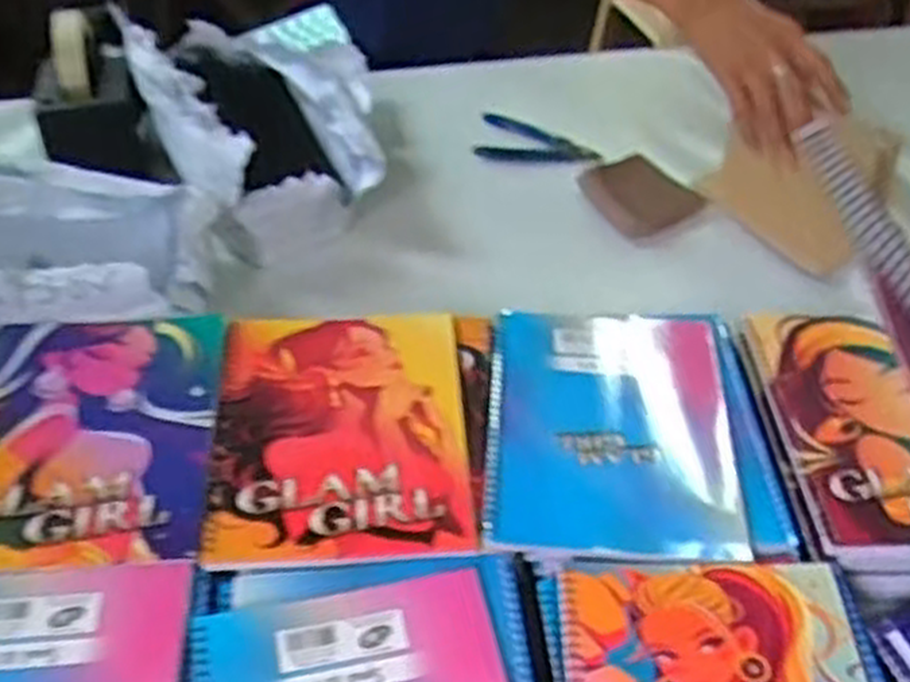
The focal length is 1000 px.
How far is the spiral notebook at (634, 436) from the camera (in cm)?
62.1
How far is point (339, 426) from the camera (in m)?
0.61
